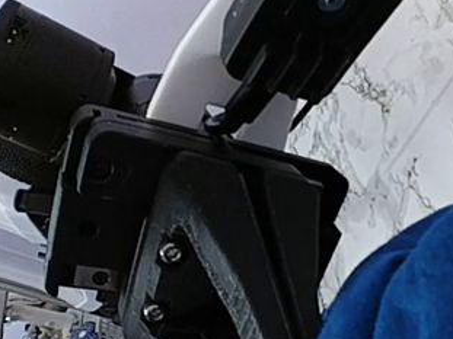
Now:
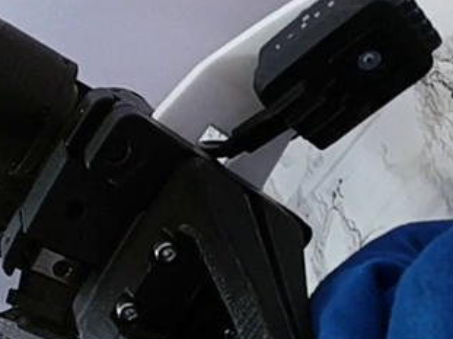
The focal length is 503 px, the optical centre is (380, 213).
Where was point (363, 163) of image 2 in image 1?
[435, 140]
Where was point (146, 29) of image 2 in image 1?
hidden
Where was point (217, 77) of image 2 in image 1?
moved
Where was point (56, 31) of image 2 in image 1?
[132, 42]
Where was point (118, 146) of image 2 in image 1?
moved
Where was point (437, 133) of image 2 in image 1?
out of view
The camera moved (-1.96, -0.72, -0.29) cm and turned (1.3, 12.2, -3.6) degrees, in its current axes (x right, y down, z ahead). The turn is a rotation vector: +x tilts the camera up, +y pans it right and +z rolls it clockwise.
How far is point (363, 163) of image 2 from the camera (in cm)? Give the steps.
Same point in image 1: (435, 140)
Lens distortion: small
Without the rotation = (435, 140) rotated by (-1.3, -12.2, 3.6) degrees = (332, 152)
Disparity in x = 332 - 363 = -31 px
Pixels from centre = 332 - 380 = -48 px
Depth = (focal length * move right - pixels from centre * move ahead) / disparity = (503 * (-1.96) - (-48) * (-0.29)) / (-31) = (-985.88 - 13.92) / (-31) = -999.8 / (-31) = 32.3 cm
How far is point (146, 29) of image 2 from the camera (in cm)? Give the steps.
Same point in image 1: hidden, so can't triangulate
Depth: about 48.9 cm
